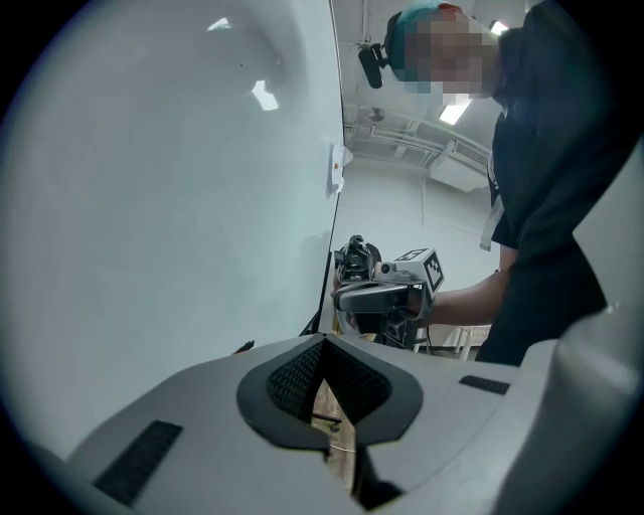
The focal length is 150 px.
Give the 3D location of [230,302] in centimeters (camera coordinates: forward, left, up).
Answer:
(14.4, 9.7, -4.6)

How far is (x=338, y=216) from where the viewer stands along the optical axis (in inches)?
90.61

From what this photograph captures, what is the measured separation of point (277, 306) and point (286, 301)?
0.144 ft

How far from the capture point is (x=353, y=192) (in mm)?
2325

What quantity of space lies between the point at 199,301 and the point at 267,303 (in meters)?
0.12

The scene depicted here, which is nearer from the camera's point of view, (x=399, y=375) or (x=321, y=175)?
(x=399, y=375)

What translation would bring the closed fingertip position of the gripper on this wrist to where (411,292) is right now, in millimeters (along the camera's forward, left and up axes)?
(84, -117, 7)

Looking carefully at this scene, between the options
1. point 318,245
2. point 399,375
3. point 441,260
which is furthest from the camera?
point 441,260

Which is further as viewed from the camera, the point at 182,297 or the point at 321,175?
the point at 321,175

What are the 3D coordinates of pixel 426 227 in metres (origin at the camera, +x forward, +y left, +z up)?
(2.171, -1.685, 0.511)

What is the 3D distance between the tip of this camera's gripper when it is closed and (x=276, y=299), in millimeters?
172

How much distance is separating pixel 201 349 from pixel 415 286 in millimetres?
266

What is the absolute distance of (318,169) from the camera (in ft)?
1.21

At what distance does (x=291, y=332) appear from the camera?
36.0 cm

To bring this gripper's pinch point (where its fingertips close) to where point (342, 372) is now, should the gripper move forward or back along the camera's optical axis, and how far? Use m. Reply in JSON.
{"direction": "back", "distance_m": 0.031}

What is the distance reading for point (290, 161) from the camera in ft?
0.72

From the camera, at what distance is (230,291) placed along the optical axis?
0.473 ft

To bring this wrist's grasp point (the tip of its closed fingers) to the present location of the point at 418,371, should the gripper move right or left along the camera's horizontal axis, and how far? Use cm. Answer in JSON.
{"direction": "right", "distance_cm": 3.3}

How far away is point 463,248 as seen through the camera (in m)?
2.08

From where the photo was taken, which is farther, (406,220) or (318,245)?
(406,220)

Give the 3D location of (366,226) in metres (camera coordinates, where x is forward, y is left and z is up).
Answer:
(2.247, -0.677, 0.496)

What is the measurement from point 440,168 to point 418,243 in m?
1.28

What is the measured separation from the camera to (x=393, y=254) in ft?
7.12

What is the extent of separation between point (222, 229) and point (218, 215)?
0.01 metres

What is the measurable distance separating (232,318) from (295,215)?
207mm

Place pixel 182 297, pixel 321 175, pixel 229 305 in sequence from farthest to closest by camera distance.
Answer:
pixel 321 175
pixel 229 305
pixel 182 297

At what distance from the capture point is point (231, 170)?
0.380ft
